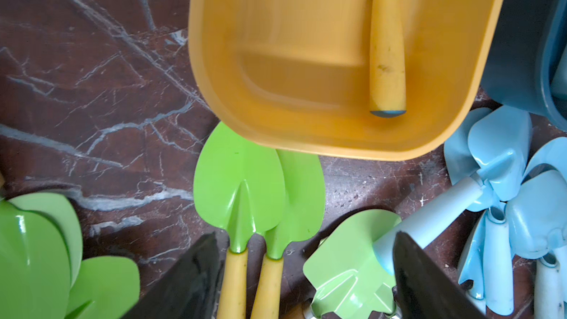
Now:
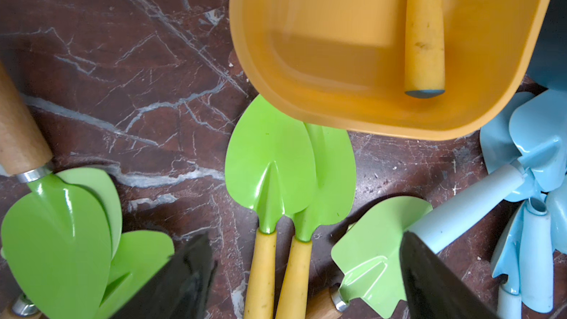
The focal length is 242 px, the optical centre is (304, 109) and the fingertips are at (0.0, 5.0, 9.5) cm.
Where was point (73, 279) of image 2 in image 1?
[27, 311]
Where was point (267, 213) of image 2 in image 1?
[237, 232]
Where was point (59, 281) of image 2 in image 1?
[11, 314]
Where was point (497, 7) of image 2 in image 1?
[451, 33]
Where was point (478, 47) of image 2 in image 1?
[436, 69]
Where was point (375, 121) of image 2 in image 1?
[337, 144]
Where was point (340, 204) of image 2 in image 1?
[310, 220]
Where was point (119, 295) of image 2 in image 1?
out of view
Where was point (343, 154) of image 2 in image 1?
[312, 171]
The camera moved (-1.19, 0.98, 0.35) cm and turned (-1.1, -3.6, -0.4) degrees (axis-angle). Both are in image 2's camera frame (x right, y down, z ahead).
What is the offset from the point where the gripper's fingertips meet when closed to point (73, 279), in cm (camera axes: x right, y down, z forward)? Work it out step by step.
Same point in image 1: (27, 311)
Lens distortion: small
Corrected for the turn = (27, 311) rotated by (1.1, 3.6, 0.4) degrees = (62, 289)
Shift in x = 62 − 73 = -11 px
Pixels from centre = 62 − 304 = -242 px
Depth = (focal length × move right − pixels from centre × move ahead) ÷ shift = (242 × (-1.19) − (-242) × 0.35) ÷ (-11) = (-287.98 − (-84.7)) ÷ (-11) = -203.28 ÷ (-11) = 18.5 cm
Right of the camera ≈ -17.8 cm
Down from the camera ≈ 12.2 cm
Offset = (right, down, depth) − fingertips = (-17.8, 12.2, 18.5) − (0.0, 5.0, 9.5) = (-17.8, 7.2, 9.0) cm
Between the fingers? no
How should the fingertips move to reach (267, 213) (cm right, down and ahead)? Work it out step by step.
Same point in image 1: (237, 232)
Lens distortion: small
Corrected for the turn = (237, 232) rotated by (1.1, 3.6, 0.4) degrees = (253, 224)
Shift in x = 253 − 267 = -14 px
Pixels from centre = 253 − 304 = -51 px
Depth = (focal length × move right − pixels from centre × move ahead) ÷ shift = (242 × (-1.19) − (-51) × 0.35) ÷ (-14) = (-287.98 − (-17.85)) ÷ (-14) = -270.13 ÷ (-14) = 19.3 cm
Right of the camera ≈ -3.0 cm
Down from the camera ≈ 7.8 cm
Offset = (right, down, depth) − fingertips = (-3.0, 7.8, 19.3) − (0.0, 5.0, 9.5) = (-3.0, 2.8, 9.8) cm
Between the fingers? no
